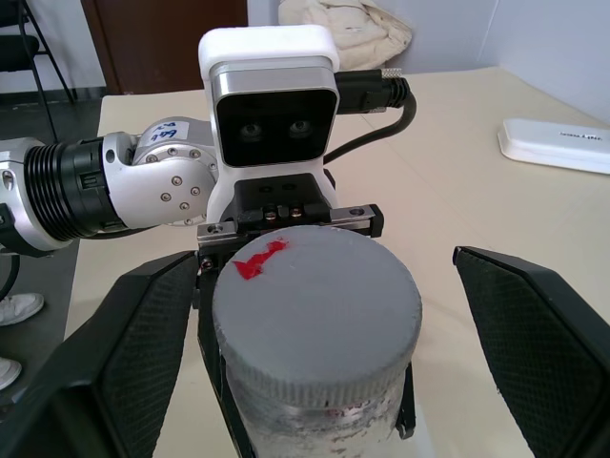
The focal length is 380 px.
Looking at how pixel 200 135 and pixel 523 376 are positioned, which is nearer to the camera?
pixel 523 376

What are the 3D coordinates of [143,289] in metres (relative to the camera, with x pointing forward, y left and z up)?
(0.072, 0.029, -0.012)

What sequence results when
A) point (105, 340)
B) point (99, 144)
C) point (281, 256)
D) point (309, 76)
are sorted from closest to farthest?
1. point (105, 340)
2. point (281, 256)
3. point (309, 76)
4. point (99, 144)

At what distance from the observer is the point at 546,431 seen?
6.7 cm

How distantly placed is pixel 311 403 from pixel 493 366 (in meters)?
0.044

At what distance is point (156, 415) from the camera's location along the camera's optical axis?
0.235 ft

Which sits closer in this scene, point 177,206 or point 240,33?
point 240,33

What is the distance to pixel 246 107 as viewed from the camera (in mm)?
121

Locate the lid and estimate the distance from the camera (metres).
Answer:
(314, 310), 0.077 metres

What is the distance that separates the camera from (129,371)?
0.062m

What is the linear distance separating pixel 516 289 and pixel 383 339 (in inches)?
1.15

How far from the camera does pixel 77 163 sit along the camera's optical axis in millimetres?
204

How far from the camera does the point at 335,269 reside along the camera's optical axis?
0.281ft

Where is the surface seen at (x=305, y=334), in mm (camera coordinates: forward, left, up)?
(74, -1, -21)

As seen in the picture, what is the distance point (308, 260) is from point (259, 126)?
62 mm

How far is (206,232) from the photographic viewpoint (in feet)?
0.465

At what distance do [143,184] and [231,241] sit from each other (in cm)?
9.2

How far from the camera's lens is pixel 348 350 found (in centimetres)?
7.1
